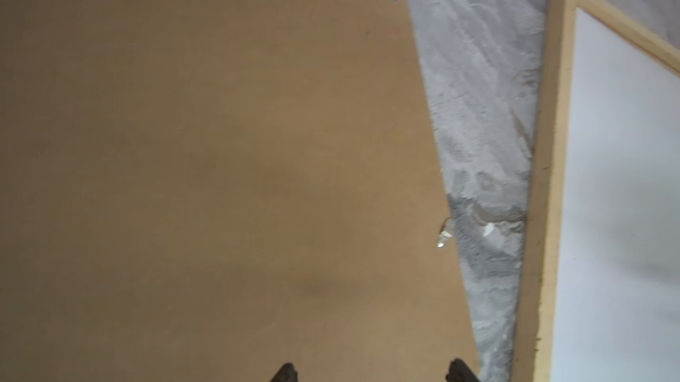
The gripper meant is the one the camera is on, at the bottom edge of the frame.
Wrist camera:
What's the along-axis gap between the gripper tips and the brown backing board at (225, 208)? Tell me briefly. 91 millimetres from the fingertips.
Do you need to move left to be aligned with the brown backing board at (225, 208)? Yep.
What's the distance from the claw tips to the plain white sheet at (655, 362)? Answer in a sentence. I'd put it at 317 millimetres.
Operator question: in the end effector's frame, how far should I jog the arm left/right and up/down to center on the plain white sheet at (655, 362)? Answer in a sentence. Move 268 millimetres right and 133 millimetres down.
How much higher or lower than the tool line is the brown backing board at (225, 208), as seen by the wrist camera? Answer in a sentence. Jog 22 millimetres up.
